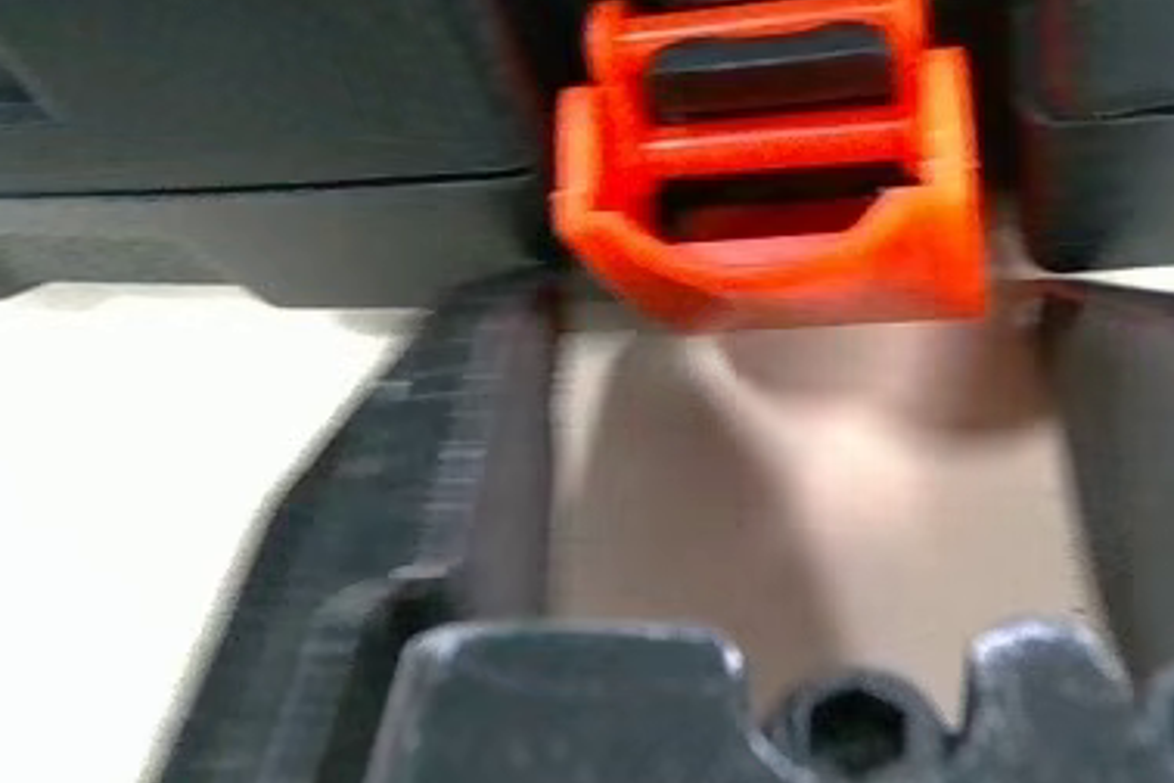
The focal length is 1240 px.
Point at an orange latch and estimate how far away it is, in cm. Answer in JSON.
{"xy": [781, 231], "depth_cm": 9.6}
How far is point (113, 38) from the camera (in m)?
0.08
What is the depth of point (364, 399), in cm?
8.4
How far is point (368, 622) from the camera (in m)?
0.06
